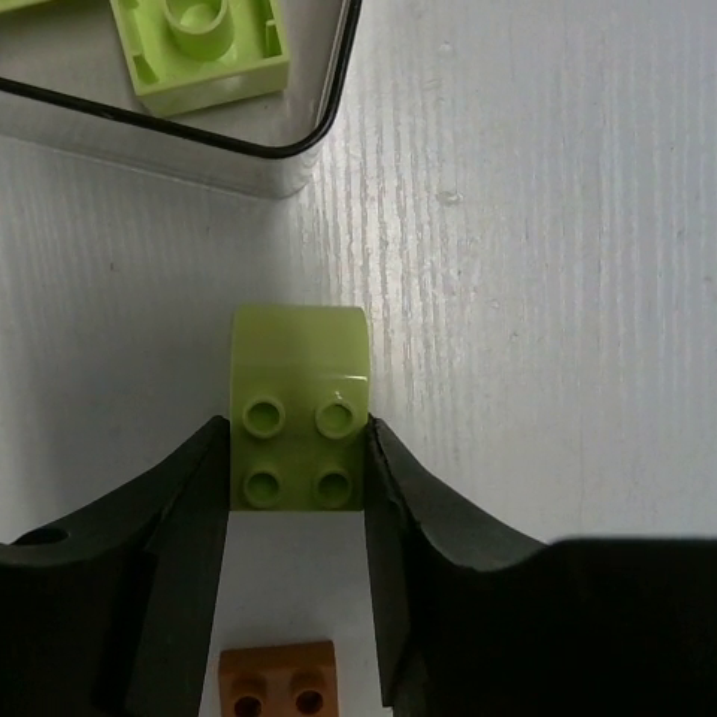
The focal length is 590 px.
**Is the width of the small green brick @ 300,357 larger than 3in? (Y/N)**
N.

**On screen, relative to the small green brick @ 300,357, is the orange lego @ 287,680 up or down?**
Down.

